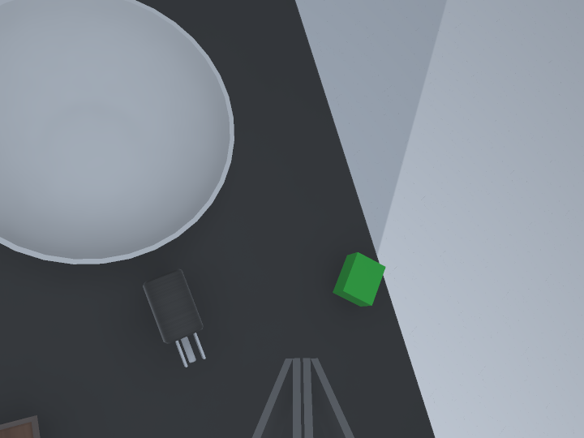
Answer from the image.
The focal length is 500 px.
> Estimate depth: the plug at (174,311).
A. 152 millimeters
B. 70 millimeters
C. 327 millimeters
C
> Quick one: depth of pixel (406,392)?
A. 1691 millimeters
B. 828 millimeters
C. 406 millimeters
C
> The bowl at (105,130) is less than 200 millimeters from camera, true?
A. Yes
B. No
B
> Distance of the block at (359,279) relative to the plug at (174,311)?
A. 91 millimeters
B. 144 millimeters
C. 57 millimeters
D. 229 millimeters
B
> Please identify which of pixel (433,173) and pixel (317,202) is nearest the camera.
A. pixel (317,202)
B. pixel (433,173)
A
